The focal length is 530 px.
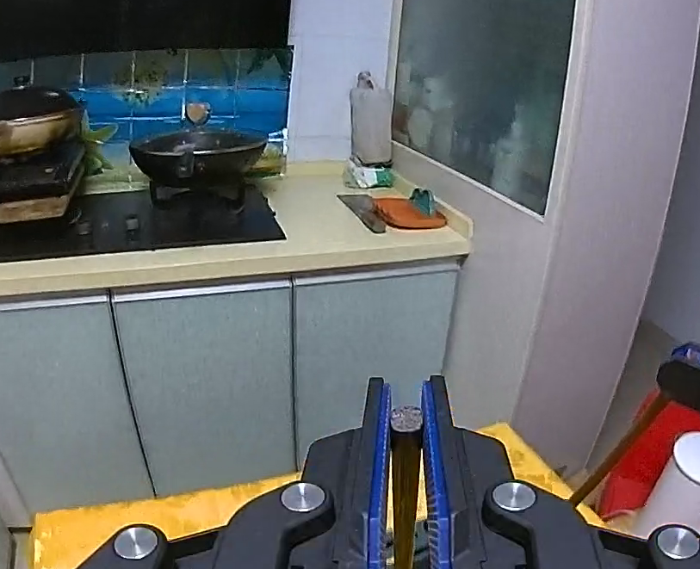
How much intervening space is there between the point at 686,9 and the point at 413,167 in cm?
80.8

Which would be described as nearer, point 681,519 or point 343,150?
point 681,519

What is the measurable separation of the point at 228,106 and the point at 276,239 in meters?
0.538

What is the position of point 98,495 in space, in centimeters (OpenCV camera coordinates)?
(-62.5, 51.6, 112.9)

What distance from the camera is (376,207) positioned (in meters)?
1.240

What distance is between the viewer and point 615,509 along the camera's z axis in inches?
35.14

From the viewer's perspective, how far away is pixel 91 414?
103.2 centimetres

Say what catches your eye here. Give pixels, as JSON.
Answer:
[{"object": "dark chopstick", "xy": [405, 522]}]

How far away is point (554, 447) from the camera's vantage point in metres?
1.151

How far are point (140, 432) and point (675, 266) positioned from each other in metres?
2.205

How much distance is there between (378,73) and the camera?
4.842 ft

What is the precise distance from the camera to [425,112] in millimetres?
1320

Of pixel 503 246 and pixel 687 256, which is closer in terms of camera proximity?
pixel 503 246

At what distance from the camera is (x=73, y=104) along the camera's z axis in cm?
101.4

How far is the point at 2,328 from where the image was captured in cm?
88.6

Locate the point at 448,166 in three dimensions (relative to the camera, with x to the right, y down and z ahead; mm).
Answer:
(233, -282, 1233)

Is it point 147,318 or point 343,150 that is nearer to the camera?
point 147,318

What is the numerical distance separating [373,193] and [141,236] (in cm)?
63.4
